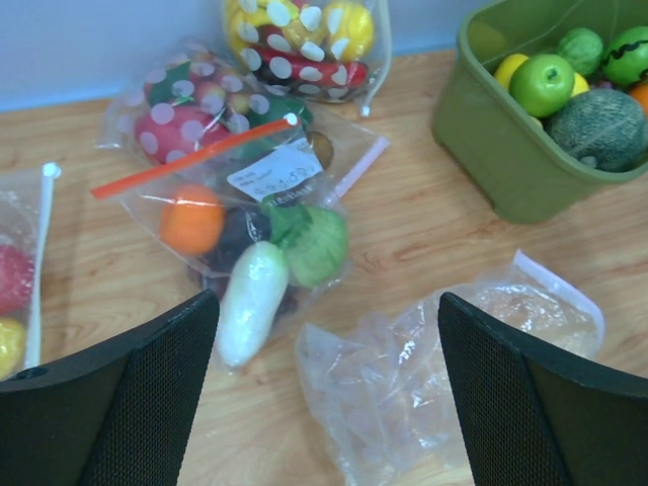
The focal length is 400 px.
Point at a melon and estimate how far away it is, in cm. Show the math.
Pixel: (624, 63)
Edge pixels: (624, 31), (624, 87)
Span in the image = 87 - 31 = 56 px
Real span ≈ 7.8 cm
Depth = focal length · real span / span in the image = 400 · 7.8 / 56 = 55.7 cm
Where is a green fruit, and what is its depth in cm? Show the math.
Pixel: (543, 81)
Edge pixels: (523, 63), (564, 104)
Span in the image = √((564 - 523)² + (104 - 63)²) = 58 px
Real span ≈ 7.6 cm
Depth = focal length · real span / span in the image = 400 · 7.6 / 58 = 52.4 cm
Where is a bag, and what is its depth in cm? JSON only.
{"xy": [318, 50], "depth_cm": 48.0}
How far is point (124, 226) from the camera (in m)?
0.501
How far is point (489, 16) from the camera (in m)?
0.497
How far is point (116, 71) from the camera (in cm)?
55.3
